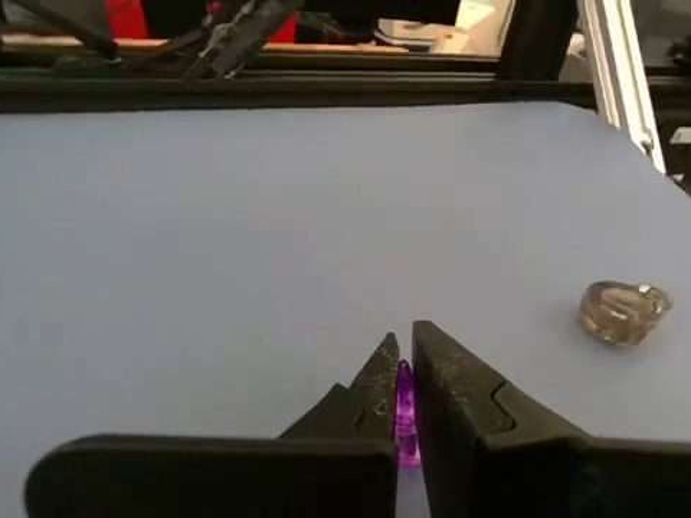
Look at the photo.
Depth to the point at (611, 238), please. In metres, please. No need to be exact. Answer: Roughly 0.19 metres.
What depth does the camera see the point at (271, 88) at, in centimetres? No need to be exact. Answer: Roughly 27 centimetres.
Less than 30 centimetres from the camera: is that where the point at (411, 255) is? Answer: Yes.
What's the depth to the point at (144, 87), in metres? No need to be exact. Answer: Roughly 0.24 metres.
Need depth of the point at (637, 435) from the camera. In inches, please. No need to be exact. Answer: Roughly 5 inches.
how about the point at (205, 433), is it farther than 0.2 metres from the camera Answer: No.
